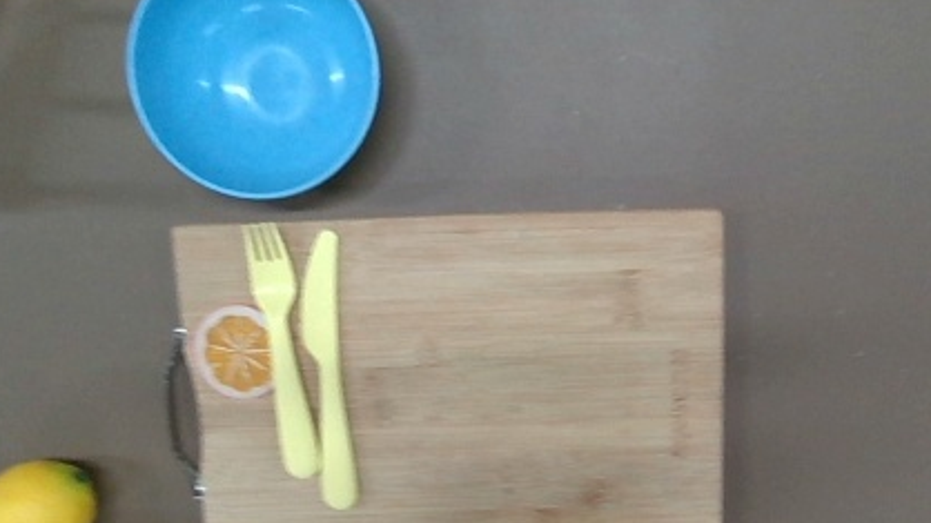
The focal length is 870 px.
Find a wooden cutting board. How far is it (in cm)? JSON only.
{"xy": [531, 352], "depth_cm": 52.4}
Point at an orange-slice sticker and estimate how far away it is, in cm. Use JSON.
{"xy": [228, 343], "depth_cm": 52.2}
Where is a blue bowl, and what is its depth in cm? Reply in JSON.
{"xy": [255, 58], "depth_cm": 49.2}
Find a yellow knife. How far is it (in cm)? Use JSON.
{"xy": [324, 270], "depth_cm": 51.3}
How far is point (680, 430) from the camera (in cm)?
53.2
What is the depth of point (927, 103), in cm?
50.8
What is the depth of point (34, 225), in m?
0.526
